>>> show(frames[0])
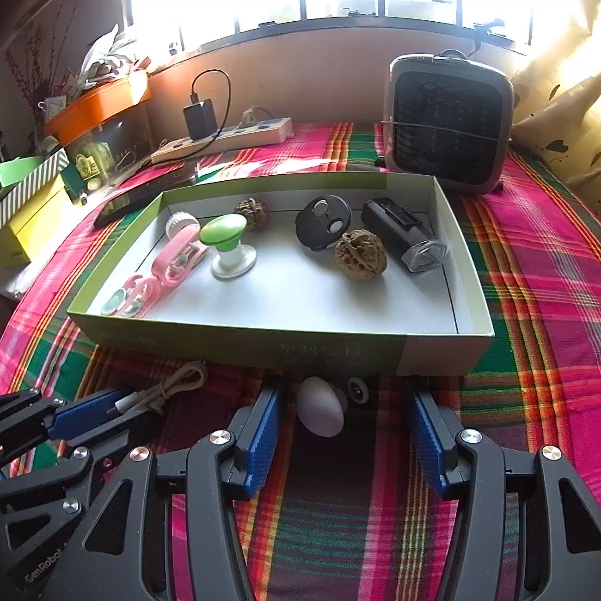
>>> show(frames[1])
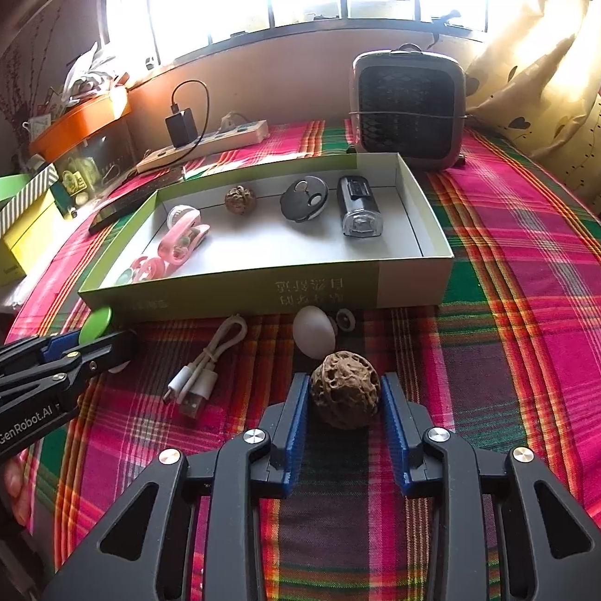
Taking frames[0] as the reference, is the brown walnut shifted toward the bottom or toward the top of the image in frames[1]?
toward the bottom
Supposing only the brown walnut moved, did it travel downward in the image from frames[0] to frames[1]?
yes
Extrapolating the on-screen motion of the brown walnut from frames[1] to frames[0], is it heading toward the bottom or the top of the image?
the top
